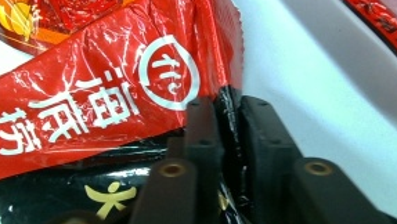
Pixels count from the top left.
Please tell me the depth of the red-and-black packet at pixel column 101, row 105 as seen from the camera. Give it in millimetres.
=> Roughly 91 millimetres
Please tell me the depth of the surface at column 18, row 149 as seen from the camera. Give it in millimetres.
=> Roughly 96 millimetres
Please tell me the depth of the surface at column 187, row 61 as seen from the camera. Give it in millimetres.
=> Roughly 86 millimetres
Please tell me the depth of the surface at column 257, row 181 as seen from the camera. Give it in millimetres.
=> Roughly 75 millimetres
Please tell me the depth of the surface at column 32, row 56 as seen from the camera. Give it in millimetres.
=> Roughly 147 millimetres
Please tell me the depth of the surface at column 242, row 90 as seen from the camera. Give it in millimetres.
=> Roughly 119 millimetres
